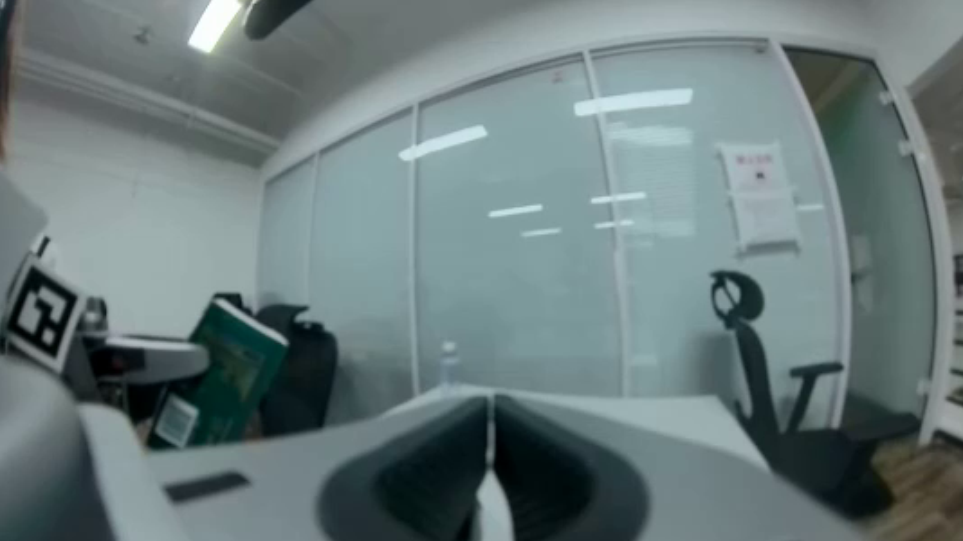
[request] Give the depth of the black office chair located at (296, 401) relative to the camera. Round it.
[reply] Approximately 30 inches
